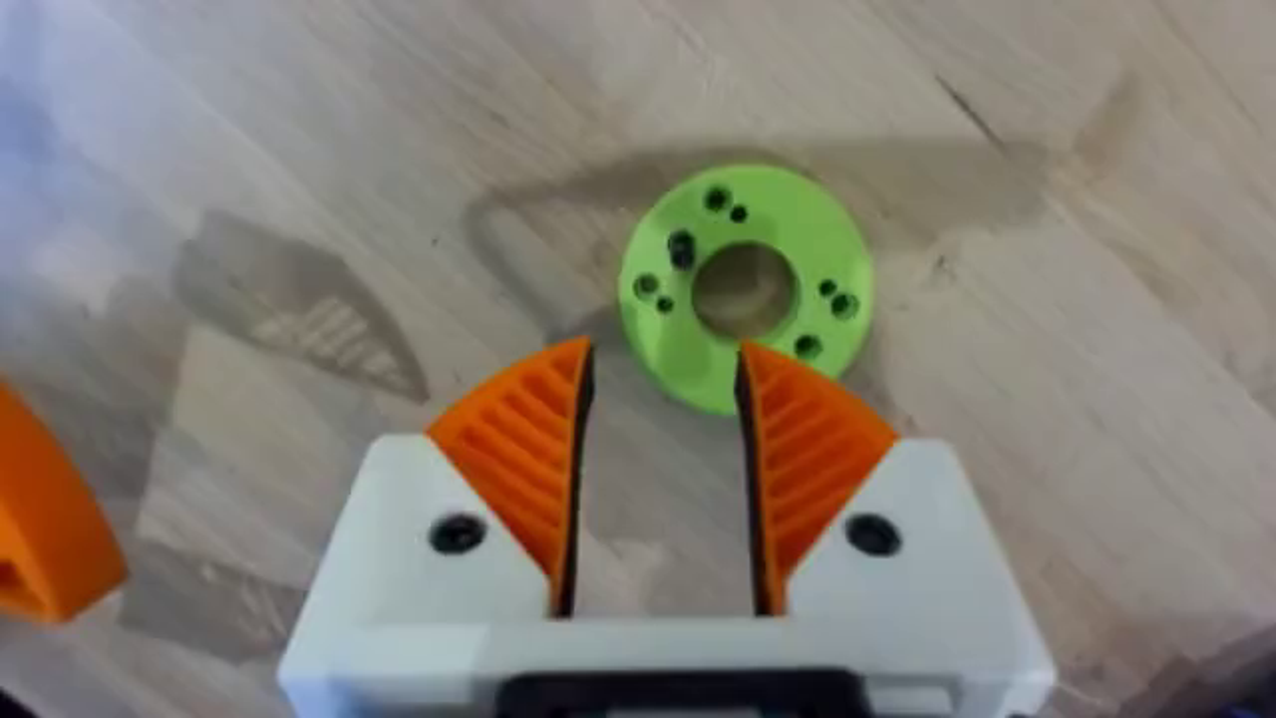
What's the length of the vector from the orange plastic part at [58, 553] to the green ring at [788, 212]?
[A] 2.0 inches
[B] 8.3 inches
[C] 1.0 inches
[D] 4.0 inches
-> B
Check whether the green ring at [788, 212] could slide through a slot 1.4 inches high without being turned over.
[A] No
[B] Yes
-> B
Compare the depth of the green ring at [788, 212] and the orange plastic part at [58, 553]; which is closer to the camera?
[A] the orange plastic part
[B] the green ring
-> A
